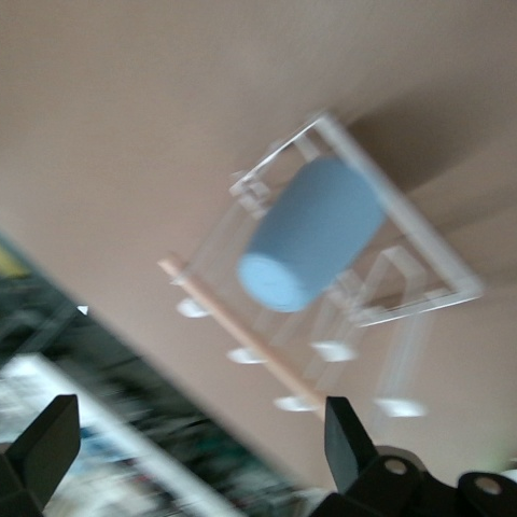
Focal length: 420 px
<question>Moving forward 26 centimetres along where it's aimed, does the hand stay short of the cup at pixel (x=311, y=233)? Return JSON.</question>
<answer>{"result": false}</answer>
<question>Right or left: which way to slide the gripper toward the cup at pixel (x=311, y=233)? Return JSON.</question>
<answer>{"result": "right"}</answer>
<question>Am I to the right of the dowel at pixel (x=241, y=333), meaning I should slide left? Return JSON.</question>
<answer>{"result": false}</answer>
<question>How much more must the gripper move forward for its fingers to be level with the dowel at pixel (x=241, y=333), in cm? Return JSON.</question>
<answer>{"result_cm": 14.6}</answer>
